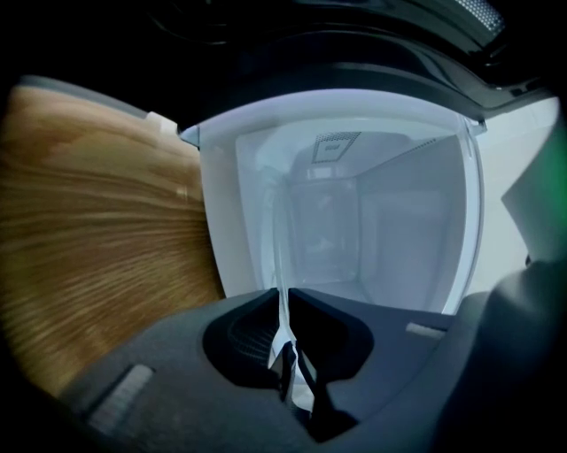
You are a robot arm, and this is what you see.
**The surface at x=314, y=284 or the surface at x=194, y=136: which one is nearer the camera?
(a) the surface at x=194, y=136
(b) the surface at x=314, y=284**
(a) the surface at x=194, y=136

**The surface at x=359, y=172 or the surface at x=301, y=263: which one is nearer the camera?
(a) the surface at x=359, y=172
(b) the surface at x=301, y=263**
(a) the surface at x=359, y=172

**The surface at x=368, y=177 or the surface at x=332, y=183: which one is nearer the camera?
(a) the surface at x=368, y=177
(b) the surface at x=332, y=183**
(a) the surface at x=368, y=177

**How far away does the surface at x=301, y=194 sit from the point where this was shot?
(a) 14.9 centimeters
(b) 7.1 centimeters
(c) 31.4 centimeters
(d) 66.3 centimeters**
(c) 31.4 centimeters

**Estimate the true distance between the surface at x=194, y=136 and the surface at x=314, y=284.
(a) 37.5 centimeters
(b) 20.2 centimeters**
(a) 37.5 centimeters

